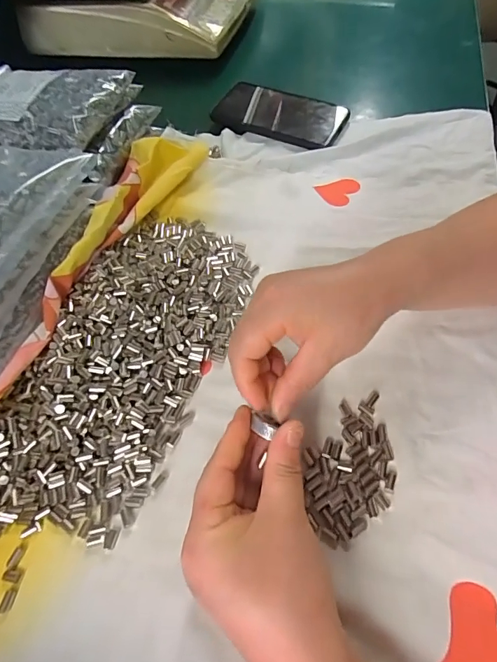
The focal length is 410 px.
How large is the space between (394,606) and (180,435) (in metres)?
0.164

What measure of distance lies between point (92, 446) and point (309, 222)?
265 millimetres

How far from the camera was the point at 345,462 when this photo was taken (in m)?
0.283

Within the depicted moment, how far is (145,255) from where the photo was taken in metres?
0.388

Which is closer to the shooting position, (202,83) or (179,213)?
(179,213)

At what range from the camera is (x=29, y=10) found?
0.549 m

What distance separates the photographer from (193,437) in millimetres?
308

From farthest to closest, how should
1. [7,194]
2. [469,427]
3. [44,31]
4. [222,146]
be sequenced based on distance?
[44,31] → [222,146] → [7,194] → [469,427]

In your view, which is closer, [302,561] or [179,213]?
[302,561]

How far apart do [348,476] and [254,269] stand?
18.6cm

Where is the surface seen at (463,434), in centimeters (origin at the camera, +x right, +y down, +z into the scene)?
(14.6, 6.8, 28.0)

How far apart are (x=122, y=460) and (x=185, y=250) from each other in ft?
0.618

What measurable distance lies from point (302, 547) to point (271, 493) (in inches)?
1.08

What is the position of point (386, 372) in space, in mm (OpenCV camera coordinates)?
(104, 29, 306)

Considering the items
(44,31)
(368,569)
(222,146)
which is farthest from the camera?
(44,31)

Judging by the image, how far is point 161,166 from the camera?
429 mm

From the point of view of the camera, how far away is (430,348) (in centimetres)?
31.1

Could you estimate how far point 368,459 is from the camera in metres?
0.281

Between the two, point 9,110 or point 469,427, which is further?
point 9,110

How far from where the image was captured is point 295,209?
401 mm

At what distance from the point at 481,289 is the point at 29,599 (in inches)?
13.58

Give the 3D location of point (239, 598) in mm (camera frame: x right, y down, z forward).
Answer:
(-3, 116, 200)

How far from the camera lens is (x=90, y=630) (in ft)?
0.865
